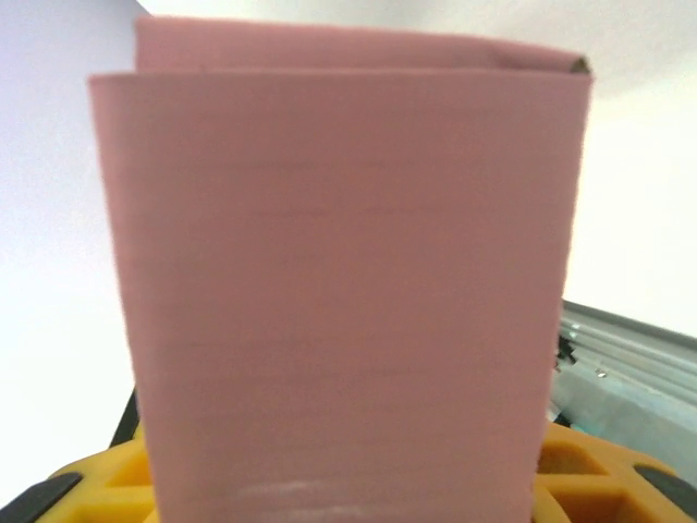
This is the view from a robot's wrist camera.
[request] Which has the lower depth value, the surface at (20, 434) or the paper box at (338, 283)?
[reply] the paper box at (338, 283)
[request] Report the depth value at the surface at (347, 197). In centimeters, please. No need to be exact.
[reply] 4 centimeters
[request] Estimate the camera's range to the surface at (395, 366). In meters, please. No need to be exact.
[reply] 0.05 meters
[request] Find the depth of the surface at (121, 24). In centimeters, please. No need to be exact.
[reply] 61 centimeters
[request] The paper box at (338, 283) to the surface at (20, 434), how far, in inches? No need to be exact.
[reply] 32 inches
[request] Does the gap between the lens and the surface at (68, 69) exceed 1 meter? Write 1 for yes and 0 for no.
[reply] 0
